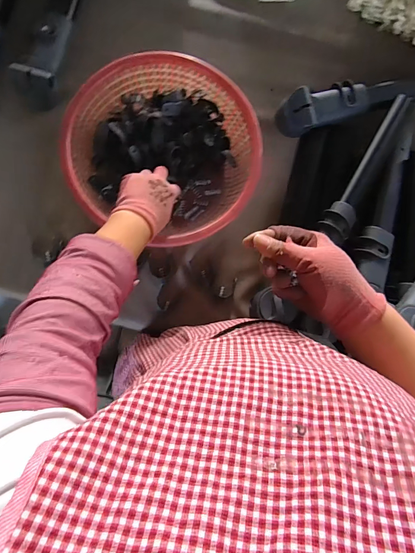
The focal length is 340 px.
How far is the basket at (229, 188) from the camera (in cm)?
56.4
